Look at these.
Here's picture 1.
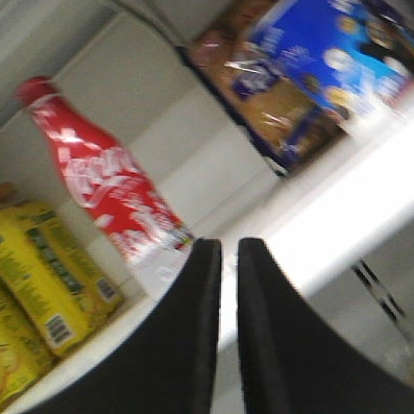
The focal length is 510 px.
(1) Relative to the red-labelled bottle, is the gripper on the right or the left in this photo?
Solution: Right
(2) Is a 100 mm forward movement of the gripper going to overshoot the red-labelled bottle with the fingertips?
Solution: No
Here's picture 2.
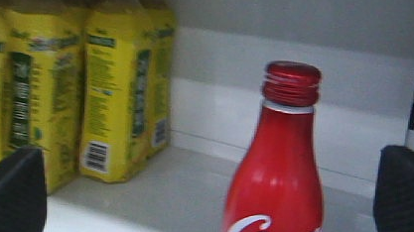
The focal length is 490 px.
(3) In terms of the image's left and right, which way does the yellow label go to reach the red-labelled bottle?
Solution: Right
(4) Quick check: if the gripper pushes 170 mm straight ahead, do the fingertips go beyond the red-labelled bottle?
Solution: Yes
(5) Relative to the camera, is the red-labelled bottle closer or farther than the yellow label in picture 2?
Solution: Closer
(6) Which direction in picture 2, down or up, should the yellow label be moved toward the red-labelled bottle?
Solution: Down
